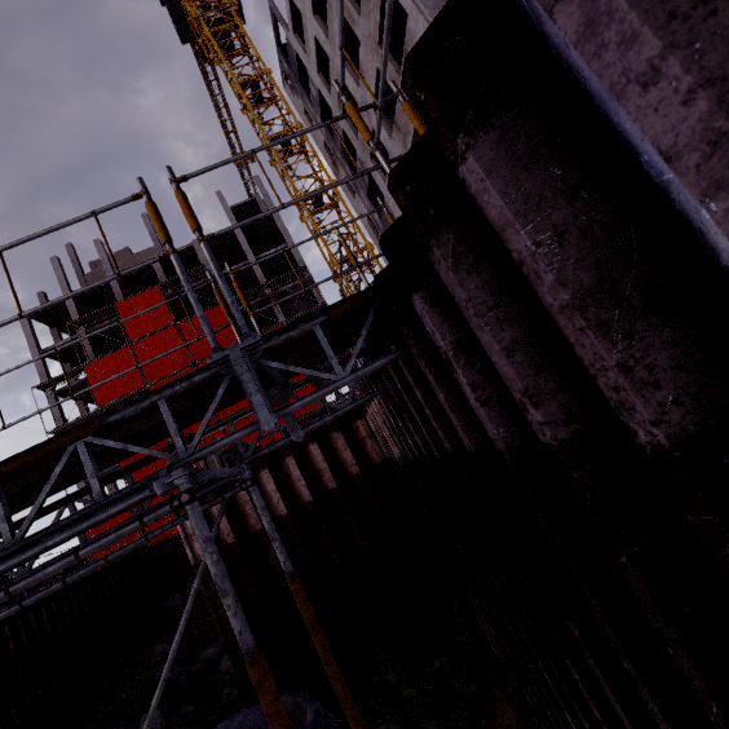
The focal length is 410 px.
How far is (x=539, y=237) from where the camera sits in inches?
40.6

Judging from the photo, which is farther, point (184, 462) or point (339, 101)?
point (339, 101)

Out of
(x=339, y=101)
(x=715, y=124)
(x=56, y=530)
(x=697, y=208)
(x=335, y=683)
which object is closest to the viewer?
(x=715, y=124)

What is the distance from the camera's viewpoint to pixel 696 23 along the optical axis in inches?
21.4

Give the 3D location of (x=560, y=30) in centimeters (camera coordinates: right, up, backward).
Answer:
(34, 59, -70)

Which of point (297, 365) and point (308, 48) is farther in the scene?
point (308, 48)

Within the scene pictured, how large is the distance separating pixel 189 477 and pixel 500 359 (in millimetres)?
1826

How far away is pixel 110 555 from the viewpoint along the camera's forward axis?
11.9 feet

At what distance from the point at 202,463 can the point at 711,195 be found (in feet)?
30.2

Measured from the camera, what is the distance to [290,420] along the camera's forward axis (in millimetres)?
3887

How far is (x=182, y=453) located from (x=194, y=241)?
41.3m

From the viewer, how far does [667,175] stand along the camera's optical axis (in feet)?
2.26

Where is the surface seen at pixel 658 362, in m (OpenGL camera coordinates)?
(0.67, 0.01, -0.93)

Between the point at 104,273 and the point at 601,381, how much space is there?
165 feet

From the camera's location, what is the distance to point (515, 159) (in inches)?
40.7

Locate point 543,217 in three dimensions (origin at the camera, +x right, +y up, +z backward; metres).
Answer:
(0.45, 0.37, -1.02)

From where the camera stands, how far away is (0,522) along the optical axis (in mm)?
2325

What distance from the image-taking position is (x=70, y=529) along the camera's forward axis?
2267 millimetres

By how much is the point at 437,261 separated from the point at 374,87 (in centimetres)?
2502

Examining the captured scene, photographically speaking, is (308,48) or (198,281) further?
(198,281)

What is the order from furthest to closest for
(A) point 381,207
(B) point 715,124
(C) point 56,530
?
(A) point 381,207, (C) point 56,530, (B) point 715,124

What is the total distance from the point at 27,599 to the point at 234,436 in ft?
8.90

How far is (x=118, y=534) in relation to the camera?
7.44ft
